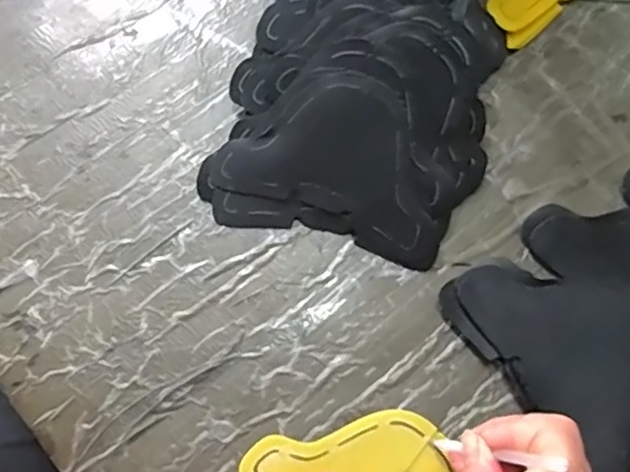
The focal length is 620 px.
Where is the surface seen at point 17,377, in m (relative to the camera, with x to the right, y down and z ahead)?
(-0.165, 0.078, 0.342)

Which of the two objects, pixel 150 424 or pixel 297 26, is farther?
pixel 297 26

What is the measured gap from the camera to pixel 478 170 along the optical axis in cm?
38.5

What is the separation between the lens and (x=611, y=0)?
426mm

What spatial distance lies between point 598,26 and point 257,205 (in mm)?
261

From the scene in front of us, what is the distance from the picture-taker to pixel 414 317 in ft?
1.201

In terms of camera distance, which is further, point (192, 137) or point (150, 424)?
point (192, 137)

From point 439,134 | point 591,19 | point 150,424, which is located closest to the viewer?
point 150,424

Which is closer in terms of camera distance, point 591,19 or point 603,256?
point 603,256

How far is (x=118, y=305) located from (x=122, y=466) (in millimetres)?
88

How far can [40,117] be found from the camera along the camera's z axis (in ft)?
1.280

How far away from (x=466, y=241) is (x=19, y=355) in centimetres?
26.7

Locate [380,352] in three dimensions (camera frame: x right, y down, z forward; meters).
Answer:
(0.037, 0.067, 0.359)

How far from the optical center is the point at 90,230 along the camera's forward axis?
37.1cm

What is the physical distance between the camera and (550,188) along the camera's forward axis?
1.287 feet

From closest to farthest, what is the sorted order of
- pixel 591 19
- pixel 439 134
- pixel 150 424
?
pixel 150 424 < pixel 439 134 < pixel 591 19

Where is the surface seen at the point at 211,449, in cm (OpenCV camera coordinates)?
(-5.6, 11.6, 33.9)

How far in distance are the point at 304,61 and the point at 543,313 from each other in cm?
20.2

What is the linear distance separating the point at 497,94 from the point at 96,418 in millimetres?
313

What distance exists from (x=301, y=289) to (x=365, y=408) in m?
0.077

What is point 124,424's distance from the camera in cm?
33.9

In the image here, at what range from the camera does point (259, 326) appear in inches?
14.17

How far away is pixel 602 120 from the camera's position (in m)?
0.406
